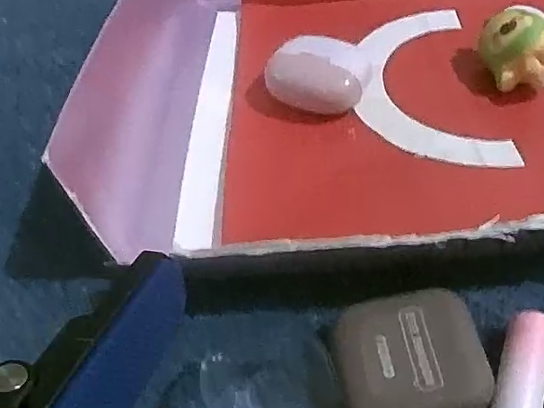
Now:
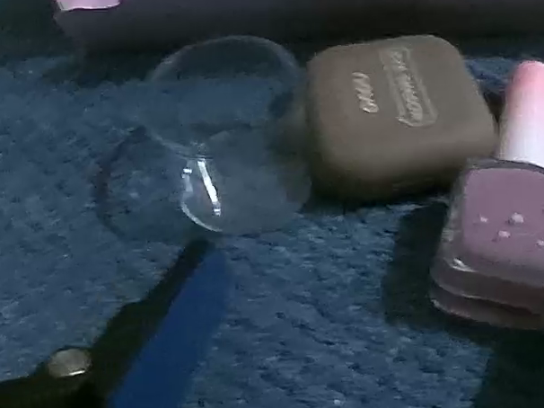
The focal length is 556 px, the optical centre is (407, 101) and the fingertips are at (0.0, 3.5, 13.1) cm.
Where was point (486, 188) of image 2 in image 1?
out of view
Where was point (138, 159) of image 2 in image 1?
[193, 391]
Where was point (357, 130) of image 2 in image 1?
[379, 397]
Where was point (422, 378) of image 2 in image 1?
out of view
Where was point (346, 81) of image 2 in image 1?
[370, 345]
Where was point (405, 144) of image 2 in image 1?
[418, 405]
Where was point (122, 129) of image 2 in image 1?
[174, 364]
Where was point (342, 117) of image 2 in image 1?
[367, 383]
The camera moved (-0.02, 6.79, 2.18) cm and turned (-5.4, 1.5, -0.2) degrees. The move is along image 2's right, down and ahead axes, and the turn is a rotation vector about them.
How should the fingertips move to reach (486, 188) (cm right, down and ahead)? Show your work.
Match in image 1: out of view, so can't triangulate
Depth ≈ 13.1 cm
Right of the camera = (x − centre x) × depth / focal length = (486 − 407) × 13.1 / 556 = 1.9 cm
Down from the camera = (y − centre y) × depth / focal length = (188 − 101) × 13.1 / 556 = 2.0 cm
From the fingertips = (right, down, depth) − fingertips = (1.9, 2.0, 13.1) − (0.0, 3.5, 13.1) = (1.9, -1.5, 0.0) cm
Would the fingertips close on that exact spot? maybe
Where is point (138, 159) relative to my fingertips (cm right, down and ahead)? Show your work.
Match in image 1: (193, 391)
Lens distortion: too large to triangulate
Depth ≈ 14.7 cm
Right of the camera ≈ -7.8 cm
Down from the camera ≈ 1.7 cm
From the fingertips = (right, down, depth) − fingertips = (-7.8, 1.7, 14.7) − (0.0, 3.5, 13.1) = (-7.8, -1.8, 1.6) cm
Would the fingertips close on that exact spot? no
